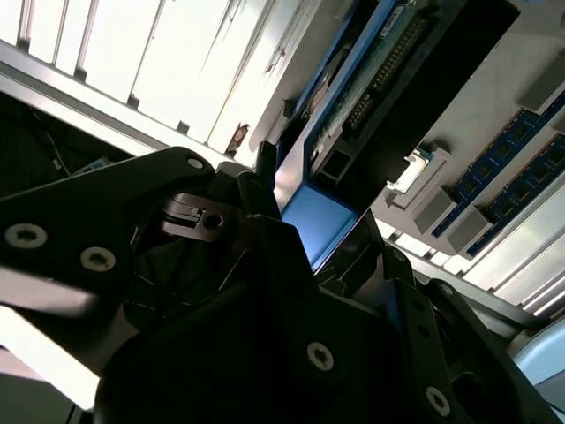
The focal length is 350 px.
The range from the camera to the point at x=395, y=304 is 9.3 centimetres.
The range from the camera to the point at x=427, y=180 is 26.2 centimetres.
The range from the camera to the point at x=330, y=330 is 7.2 centimetres.
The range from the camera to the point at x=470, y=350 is 10.1 centimetres.
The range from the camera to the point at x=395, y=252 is 12.6 centimetres.
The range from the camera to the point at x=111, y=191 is 8.2 centimetres.
